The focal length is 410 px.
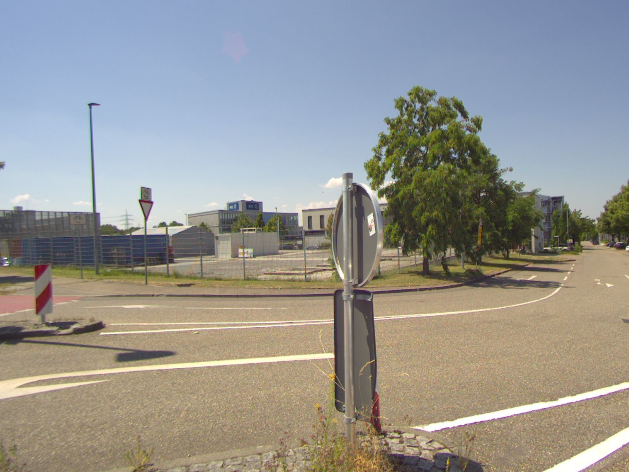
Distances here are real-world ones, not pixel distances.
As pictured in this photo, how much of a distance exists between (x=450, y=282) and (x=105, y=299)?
12.4m

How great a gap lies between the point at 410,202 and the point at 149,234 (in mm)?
31478

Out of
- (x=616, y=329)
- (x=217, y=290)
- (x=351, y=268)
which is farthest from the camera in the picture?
(x=217, y=290)

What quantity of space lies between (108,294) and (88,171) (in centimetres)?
948

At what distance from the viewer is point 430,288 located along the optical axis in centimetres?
1441

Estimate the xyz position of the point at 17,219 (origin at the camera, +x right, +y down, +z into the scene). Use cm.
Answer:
(-5650, -309, 8120)

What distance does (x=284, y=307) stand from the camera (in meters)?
9.19

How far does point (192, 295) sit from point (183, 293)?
66cm

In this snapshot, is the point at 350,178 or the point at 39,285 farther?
the point at 39,285

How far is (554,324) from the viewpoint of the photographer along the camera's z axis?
25.3 ft

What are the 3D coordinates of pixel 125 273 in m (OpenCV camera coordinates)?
(-7.95, 1.50, 17.71)

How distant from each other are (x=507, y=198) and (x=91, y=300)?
102 ft

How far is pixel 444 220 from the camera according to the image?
18101mm

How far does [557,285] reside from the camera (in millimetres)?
16005

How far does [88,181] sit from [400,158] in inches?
610

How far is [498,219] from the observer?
29028 mm

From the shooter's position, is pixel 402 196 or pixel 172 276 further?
pixel 402 196

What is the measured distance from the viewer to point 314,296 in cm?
1158

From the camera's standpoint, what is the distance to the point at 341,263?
2.40 m

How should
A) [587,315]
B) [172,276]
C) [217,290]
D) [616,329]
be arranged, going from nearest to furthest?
1. [616,329]
2. [587,315]
3. [217,290]
4. [172,276]

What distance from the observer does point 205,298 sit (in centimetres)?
1114

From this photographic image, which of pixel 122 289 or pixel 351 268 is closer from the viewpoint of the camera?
pixel 351 268

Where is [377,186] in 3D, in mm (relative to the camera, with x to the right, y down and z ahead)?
(3198, -2417, 20495)
